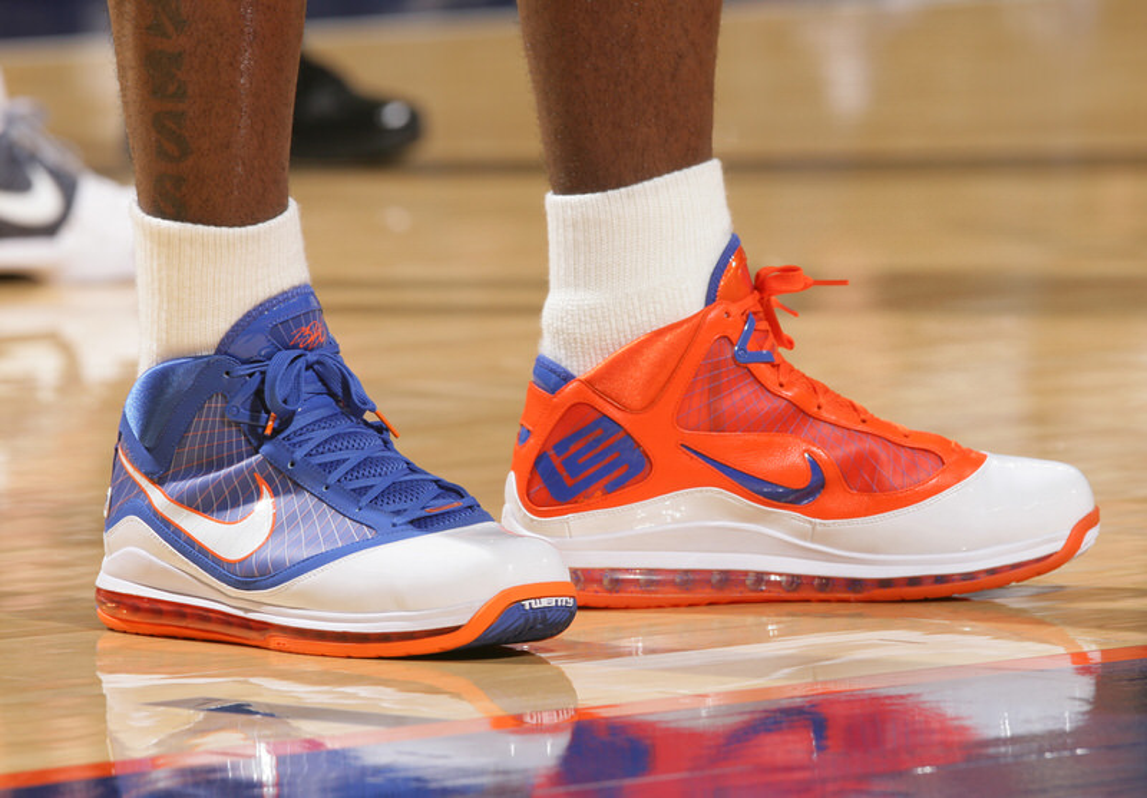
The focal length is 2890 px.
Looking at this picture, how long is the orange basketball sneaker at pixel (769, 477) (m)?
Looks like 0.34 metres.
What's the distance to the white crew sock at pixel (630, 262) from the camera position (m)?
1.67 metres or so.
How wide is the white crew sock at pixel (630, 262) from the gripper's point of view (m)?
0.10 metres, roughly.
